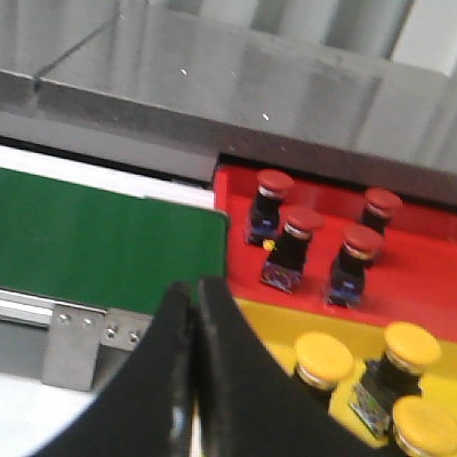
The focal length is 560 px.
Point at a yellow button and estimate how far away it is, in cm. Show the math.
Location: (427, 431)
Opposite edges: (396, 430), (454, 422)
Apparent size = sqrt((454 - 396)^2 + (430 - 422)^2) = 59 px
Actual size: about 3.5 cm
Depth = focal length * actual size / apparent size = 560 * 3.5 / 59 = 33.2 cm
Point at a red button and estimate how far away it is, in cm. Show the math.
Location: (361, 239)
Opposite edges: (343, 231), (380, 245)
Apparent size = sqrt((380 - 343)^2 + (245 - 231)^2) = 40 px
Actual size: about 3.3 cm
Depth = focal length * actual size / apparent size = 560 * 3.3 / 40 = 46.2 cm
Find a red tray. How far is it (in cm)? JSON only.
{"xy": [442, 277], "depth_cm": 60.8}
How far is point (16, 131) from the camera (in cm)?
66.6
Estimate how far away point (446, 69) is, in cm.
121.1
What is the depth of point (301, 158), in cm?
64.3
